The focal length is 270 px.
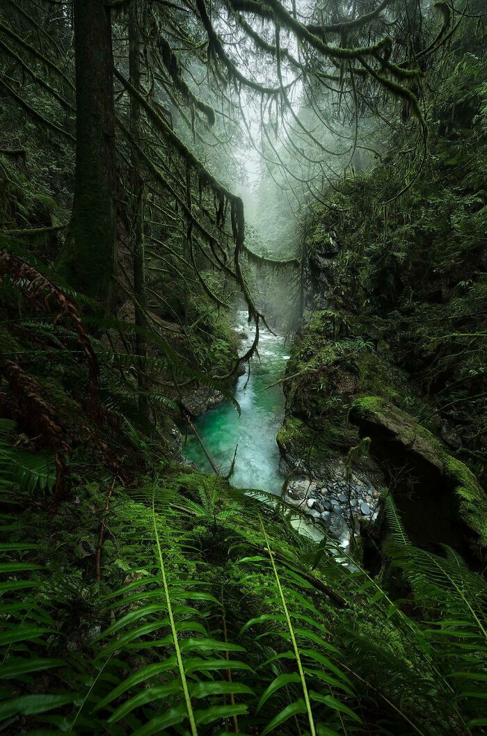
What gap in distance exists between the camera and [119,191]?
2.87 meters

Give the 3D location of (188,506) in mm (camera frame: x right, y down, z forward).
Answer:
(-265, 665, 1298)

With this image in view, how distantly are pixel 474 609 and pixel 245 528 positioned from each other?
107cm

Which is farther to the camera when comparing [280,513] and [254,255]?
[254,255]

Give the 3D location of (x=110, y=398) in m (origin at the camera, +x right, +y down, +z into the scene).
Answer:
(-0.74, 0.17, 1.51)

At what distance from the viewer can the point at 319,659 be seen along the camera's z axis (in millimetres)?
609

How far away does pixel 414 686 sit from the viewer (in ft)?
2.33

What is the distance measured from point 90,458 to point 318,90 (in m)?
3.39

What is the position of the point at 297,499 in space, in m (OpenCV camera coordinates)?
(1.11, 2.71, 5.59)

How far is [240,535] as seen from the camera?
1.19 meters

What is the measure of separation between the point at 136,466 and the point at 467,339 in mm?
6373

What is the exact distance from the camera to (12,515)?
3.10 feet

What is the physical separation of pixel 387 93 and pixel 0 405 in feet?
10.9

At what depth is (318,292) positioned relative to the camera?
9305 mm

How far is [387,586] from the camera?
2885 mm

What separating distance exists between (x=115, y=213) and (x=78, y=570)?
2098 mm

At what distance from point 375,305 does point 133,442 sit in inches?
347

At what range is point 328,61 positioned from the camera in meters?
2.73

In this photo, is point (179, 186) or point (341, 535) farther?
point (341, 535)

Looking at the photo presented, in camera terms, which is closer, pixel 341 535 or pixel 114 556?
pixel 114 556

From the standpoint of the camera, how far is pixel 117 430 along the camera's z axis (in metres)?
1.44

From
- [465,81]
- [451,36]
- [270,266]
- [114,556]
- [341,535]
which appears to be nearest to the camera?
[114,556]

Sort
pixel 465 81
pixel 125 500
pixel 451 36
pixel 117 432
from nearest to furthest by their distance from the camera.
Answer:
pixel 125 500 < pixel 117 432 < pixel 451 36 < pixel 465 81
